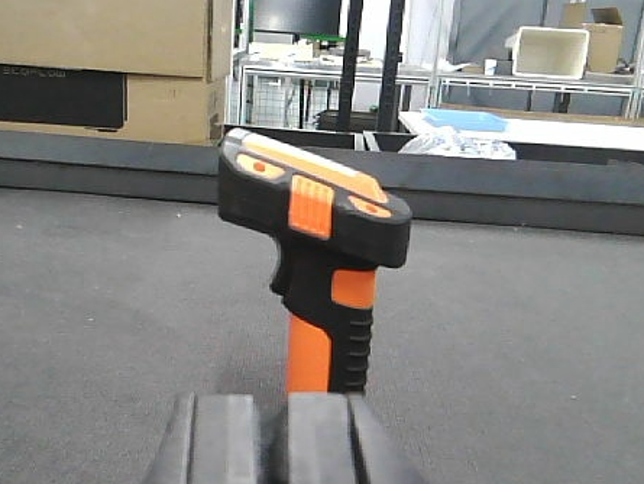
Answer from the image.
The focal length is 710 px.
Where along the depth axis is the scanner gun near [311, 239], counting from the camera?
Answer:
325 mm.
How far back is the surface at [175, 76] relative to the surface at [352, 399], as seen by the camera?
Answer:
808 mm.
what is distance between the scanner gun near [311, 239] and the surface at [352, 399]
Answer:
213 mm.
